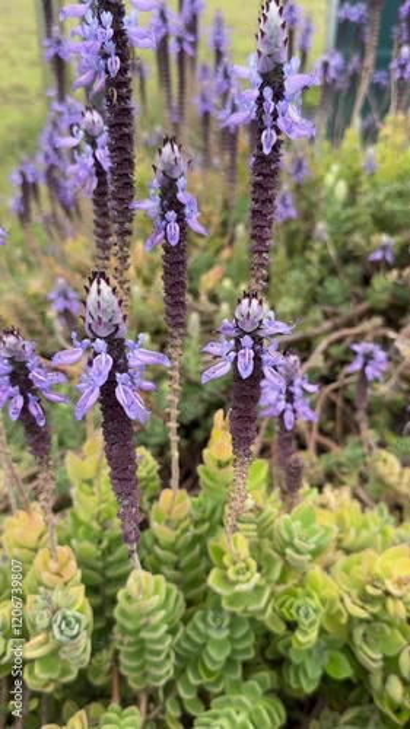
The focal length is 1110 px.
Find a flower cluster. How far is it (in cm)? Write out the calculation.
Location: (105, 359)
Opposite edges: (94, 273), (129, 417)
Size in pixels = sqrt((129 - 94)^2 + (417 - 273)^2) = 148 px
Physical size ≈ 7.8 cm
Depth = focal length * physical size / size in pixels = 1110 * 7.8 / 148 = 58.5 cm
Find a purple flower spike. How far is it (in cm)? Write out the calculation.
Location: (247, 340)
Opposite edges: (203, 382), (270, 311)
Size in pixels = sqrt((270 - 203)^2 + (382 - 311)^2) = 98 px
Physical size ≈ 5.4 cm
Depth = focal length * physical size / size in pixels = 1110 * 5.4 / 98 = 61.2 cm
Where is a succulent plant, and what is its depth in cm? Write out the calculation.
Location: (148, 629)
Opposite edges: (145, 687), (149, 573)
Size in pixels = sqrt((149 - 145)^2 + (687 - 573)^2) = 114 px
Physical size ≈ 7.3 cm
Depth = focal length * physical size / size in pixels = 1110 * 7.3 / 114 = 71.1 cm
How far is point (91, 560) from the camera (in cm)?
75.8
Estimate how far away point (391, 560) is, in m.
0.720
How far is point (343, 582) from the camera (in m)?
0.737
